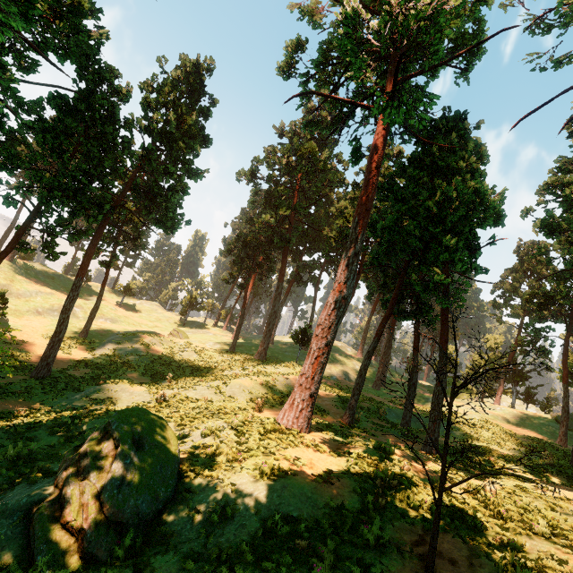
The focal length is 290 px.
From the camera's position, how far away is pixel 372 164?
51.6 ft

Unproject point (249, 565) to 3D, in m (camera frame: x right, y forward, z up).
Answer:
(-0.80, 6.17, -6.01)

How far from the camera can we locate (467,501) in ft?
32.1

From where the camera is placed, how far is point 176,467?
885cm

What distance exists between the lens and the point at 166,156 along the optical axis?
2597 centimetres

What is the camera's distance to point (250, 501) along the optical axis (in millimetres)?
7992

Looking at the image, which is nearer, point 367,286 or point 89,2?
point 89,2

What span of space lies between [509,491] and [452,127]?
22.2 meters

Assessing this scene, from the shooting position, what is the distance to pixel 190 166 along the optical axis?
25609 millimetres

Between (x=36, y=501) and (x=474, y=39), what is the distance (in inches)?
1307

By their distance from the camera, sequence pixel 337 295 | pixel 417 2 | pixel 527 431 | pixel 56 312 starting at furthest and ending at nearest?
pixel 56 312 > pixel 527 431 > pixel 337 295 > pixel 417 2

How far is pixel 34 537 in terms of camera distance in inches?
258

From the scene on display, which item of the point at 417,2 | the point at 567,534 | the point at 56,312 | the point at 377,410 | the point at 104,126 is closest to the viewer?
the point at 567,534

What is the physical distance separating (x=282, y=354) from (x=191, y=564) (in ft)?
121

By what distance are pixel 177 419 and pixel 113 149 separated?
2078 centimetres

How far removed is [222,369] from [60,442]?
17.2 m

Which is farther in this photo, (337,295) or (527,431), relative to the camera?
(527,431)

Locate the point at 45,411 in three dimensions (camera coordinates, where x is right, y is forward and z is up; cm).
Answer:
(-1347, 1599, -697)

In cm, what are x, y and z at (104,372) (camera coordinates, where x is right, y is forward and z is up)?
(-1539, 2420, -730)

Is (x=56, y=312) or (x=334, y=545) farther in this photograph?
(x=56, y=312)

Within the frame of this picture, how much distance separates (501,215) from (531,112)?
19.8ft

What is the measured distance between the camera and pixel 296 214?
1695 inches

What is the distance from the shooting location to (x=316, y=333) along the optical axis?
14.3m
